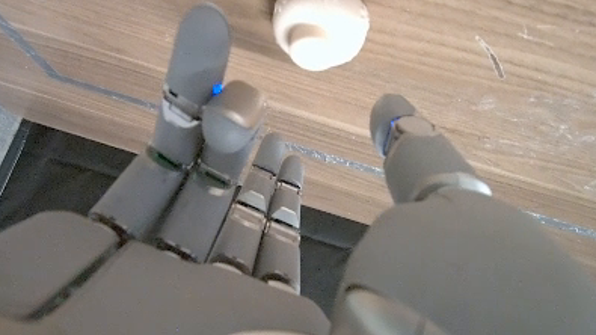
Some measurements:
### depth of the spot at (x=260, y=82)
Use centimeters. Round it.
Approximately 26cm

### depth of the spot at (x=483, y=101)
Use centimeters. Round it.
Approximately 23cm

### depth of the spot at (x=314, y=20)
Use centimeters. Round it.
Approximately 17cm

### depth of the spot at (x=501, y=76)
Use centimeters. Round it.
Approximately 20cm

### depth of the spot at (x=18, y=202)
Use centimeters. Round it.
Approximately 54cm

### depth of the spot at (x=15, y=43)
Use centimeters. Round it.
Approximately 30cm

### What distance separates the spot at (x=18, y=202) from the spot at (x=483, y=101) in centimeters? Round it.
Approximately 69cm

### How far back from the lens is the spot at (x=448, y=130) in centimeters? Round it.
Approximately 27cm

